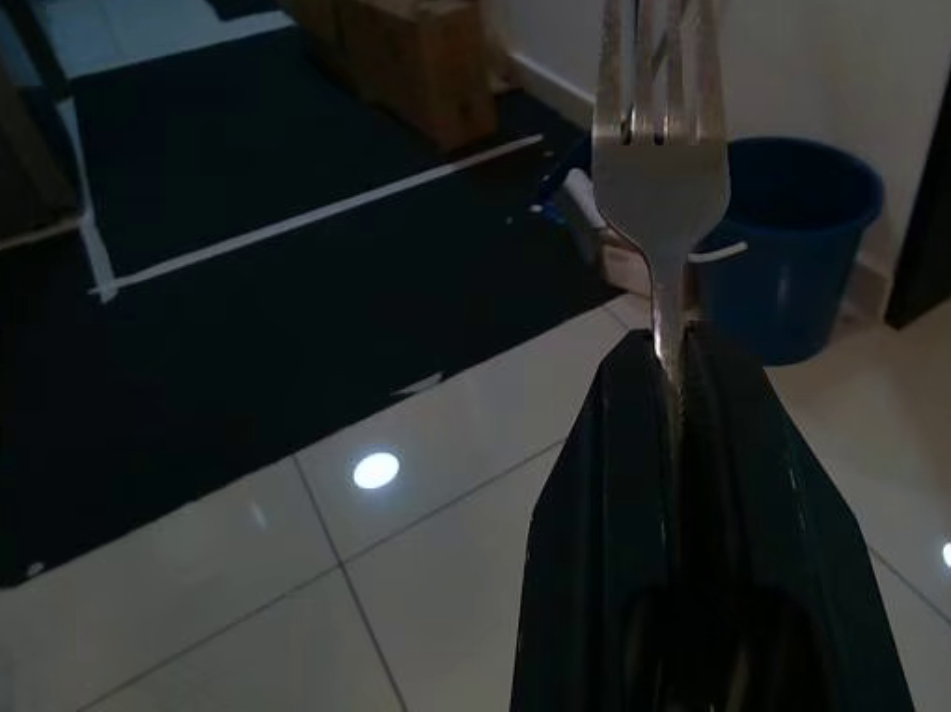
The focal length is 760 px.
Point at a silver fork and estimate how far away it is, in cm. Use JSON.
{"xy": [661, 176], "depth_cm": 12.6}
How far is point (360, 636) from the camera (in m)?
0.861
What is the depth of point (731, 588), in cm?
6.6
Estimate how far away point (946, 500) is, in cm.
95.1
